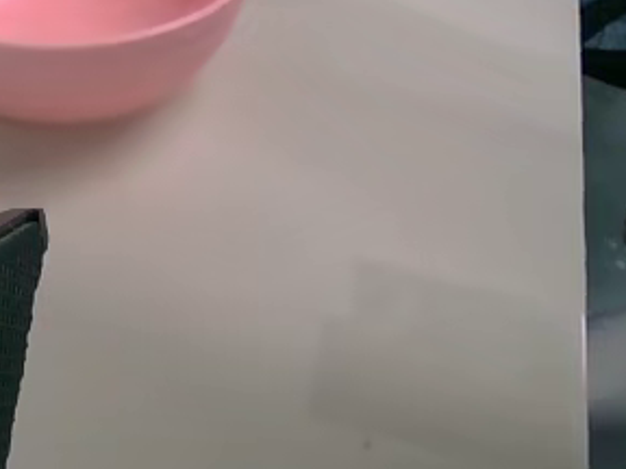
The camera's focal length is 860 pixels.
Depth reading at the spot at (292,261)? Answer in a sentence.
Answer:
The depth of the spot at (292,261) is 26.6 centimeters.
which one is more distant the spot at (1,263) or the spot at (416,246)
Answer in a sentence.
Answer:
Checking the spot at (1,263) against the spot at (416,246), the farther from the camera turns out to be the spot at (416,246).
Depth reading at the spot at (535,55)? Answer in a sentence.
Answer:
The spot at (535,55) appears at a camera distance of 36.3 centimeters.
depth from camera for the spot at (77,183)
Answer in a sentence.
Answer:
The spot at (77,183) appears at a camera distance of 26.9 centimeters.
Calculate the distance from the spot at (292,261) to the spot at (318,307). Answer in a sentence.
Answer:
Measured point to point, the spot at (292,261) and the spot at (318,307) are 1.8 centimeters apart.
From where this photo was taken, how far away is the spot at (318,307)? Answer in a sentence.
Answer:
The camera depth at the spot at (318,307) is 25.6 centimeters.
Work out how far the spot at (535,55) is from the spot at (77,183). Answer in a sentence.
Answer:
The straight-line distance between the spot at (535,55) and the spot at (77,183) is 20.2 centimeters.
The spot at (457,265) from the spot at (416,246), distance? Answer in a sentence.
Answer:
The spot at (416,246) lies at a distance from the spot at (457,265) of about 1.4 centimeters.
